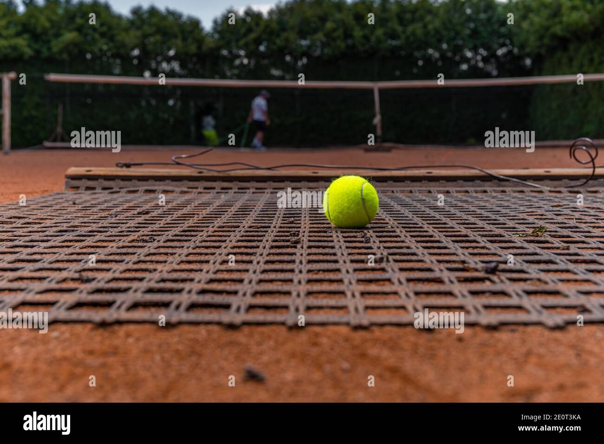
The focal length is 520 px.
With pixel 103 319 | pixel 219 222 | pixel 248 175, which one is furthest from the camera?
pixel 248 175

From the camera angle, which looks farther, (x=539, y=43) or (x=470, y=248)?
(x=539, y=43)

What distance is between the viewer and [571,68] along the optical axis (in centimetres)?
1137

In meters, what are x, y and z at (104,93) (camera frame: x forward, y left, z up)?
(12.16, 4.66, 3.04)

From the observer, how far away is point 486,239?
2291 mm

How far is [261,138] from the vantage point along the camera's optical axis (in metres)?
11.0

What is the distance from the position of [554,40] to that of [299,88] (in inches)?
233

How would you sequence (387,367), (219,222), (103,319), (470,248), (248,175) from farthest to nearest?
(248,175) → (219,222) → (470,248) → (103,319) → (387,367)

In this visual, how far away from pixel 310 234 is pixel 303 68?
11022 mm

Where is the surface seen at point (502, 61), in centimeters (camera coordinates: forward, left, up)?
(1302, -506, 405)

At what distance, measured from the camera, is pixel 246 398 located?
1.02 meters

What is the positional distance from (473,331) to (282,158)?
295 inches

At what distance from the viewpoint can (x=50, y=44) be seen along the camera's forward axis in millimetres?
12695

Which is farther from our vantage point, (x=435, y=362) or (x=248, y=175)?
(x=248, y=175)

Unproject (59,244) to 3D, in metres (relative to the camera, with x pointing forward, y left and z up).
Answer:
(2.22, 1.04, -0.10)

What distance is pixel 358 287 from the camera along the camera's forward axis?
1.60 metres

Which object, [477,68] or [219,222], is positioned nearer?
[219,222]

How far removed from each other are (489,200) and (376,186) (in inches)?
36.1

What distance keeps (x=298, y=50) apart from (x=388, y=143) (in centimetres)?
378

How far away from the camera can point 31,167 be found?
7043 mm

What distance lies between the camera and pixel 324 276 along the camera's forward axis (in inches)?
68.9

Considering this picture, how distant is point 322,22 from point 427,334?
12.7 m

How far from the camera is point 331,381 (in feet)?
3.57
